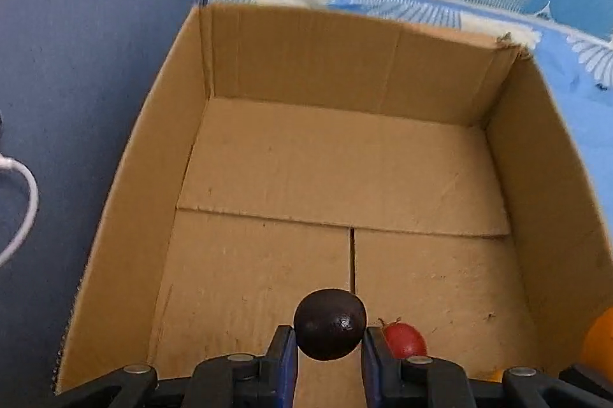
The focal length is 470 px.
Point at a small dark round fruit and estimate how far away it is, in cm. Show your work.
Pixel: (328, 316)
Edges: (330, 289), (330, 359)
Size in pixels = 359 - 289 = 70 px
Real size: about 2.3 cm
Distance = focal length * real size / size in pixels = 470 * 2.3 / 70 = 15.4 cm
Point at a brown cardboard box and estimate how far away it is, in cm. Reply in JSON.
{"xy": [299, 152], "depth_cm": 39.4}
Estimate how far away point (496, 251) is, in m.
0.359
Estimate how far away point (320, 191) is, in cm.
37.4
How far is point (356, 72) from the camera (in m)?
0.398
